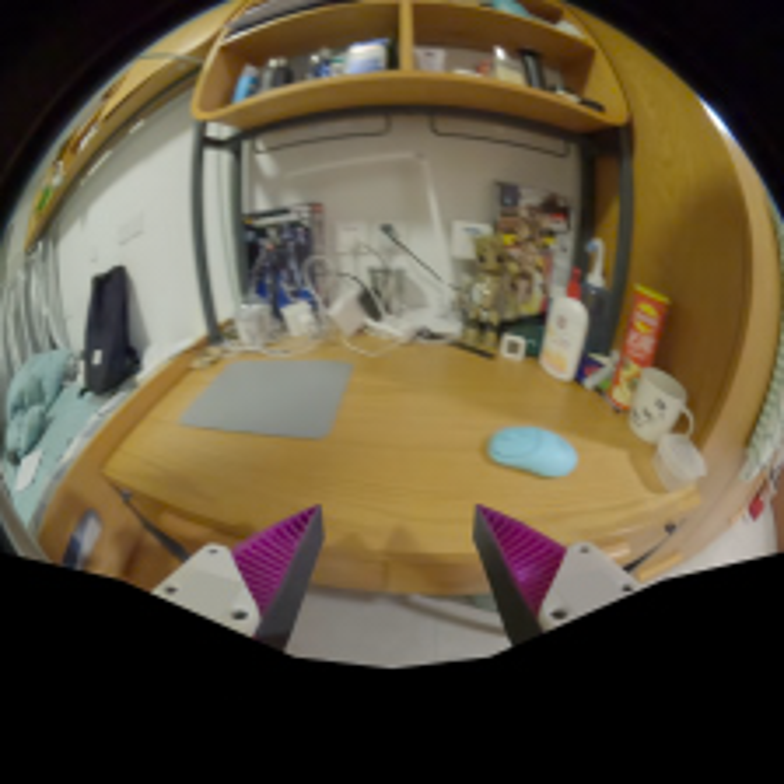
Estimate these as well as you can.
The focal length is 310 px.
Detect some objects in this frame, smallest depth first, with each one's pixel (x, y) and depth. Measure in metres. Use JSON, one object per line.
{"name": "red snack box", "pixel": [645, 358], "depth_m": 0.361}
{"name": "gray mat", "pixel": [257, 397], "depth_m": 0.466}
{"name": "white lotion bottle", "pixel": [565, 337], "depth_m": 0.467}
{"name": "small white square device", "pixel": [512, 348], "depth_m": 0.571}
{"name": "small white square device", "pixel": [348, 313], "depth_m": 0.636}
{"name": "small white square device", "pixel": [299, 320], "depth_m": 0.657}

